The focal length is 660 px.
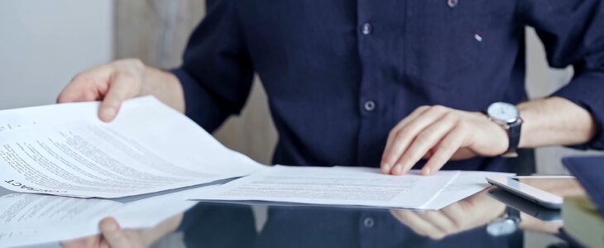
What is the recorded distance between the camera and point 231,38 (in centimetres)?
119

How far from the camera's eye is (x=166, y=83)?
1.10 m

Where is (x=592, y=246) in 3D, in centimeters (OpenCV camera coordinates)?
(15, 7, 35)

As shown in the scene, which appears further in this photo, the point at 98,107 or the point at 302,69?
the point at 302,69

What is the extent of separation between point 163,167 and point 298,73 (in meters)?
0.41

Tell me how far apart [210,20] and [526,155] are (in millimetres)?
602

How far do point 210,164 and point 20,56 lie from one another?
33.1 inches

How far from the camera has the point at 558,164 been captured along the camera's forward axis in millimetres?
1625

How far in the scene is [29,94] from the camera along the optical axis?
4.72 feet

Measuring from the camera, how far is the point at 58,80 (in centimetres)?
154

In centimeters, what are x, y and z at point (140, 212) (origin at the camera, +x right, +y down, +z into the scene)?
(-13, 7, 51)

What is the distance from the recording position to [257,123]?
1.78 metres

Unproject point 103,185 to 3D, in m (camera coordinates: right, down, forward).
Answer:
(-0.19, 0.06, 0.62)

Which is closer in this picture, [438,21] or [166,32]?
[438,21]

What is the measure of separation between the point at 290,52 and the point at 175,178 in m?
0.46

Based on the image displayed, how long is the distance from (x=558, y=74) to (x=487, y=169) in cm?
78

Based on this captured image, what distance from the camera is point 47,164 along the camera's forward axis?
66 centimetres

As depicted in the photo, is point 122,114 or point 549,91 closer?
point 122,114

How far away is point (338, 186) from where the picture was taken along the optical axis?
611 mm

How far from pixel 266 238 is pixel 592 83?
653 millimetres

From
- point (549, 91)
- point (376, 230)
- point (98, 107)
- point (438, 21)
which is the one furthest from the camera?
point (549, 91)

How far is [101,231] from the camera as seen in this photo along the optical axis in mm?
449

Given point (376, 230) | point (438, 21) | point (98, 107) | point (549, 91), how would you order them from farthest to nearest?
point (549, 91) → point (438, 21) → point (98, 107) → point (376, 230)
